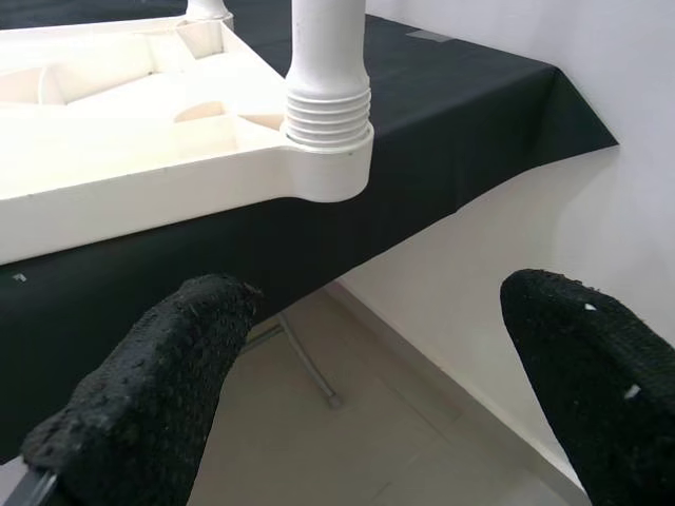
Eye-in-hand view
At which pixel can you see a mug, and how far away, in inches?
No mug in view, so I can't say.
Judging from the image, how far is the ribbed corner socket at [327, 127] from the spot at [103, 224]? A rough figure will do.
About 5 in.
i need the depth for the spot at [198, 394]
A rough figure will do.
Its depth is about 3 in.
